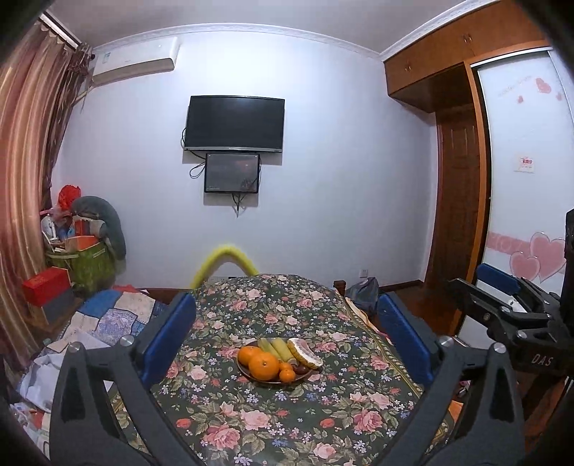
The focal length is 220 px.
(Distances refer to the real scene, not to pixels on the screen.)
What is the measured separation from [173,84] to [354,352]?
2.05m

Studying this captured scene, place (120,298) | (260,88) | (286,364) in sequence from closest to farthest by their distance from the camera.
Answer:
(286,364)
(120,298)
(260,88)

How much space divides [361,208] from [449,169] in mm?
1126

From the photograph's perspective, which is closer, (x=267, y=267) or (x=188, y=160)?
(x=188, y=160)

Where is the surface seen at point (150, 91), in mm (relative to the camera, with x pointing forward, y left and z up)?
(1272, 1127, 1145)

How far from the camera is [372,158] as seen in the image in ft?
5.98

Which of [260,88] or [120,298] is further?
[260,88]

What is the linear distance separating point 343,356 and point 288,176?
141.1 centimetres

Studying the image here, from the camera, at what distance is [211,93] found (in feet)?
4.64

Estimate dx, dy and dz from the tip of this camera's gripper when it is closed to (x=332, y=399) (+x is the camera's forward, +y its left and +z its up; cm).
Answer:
(22.0, -9.3, -31.3)

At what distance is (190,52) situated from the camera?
127.4cm

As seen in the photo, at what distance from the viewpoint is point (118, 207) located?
137.4cm

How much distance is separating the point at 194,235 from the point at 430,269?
241.1cm

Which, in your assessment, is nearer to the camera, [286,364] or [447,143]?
[286,364]

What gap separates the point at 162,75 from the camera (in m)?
1.27

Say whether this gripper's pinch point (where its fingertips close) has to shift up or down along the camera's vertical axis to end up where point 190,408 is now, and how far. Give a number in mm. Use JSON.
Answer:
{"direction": "down", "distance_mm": 295}

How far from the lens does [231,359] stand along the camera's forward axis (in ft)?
1.54

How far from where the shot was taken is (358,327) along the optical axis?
66.2 cm

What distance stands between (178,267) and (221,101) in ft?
4.34

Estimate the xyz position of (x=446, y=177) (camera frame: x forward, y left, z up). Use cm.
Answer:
(183.7, -167.0, 56.9)

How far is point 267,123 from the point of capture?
1.50 m

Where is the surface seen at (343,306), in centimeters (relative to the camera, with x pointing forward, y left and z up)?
(80.9, -21.8, -29.5)

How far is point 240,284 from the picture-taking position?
874mm

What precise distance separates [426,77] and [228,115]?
5.359ft

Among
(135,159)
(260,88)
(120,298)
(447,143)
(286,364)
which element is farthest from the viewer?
(447,143)

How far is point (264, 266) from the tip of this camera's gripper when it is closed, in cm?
166.2

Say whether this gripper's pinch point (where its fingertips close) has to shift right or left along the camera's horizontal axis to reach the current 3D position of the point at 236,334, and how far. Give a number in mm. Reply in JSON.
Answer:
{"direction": "left", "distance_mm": 151}
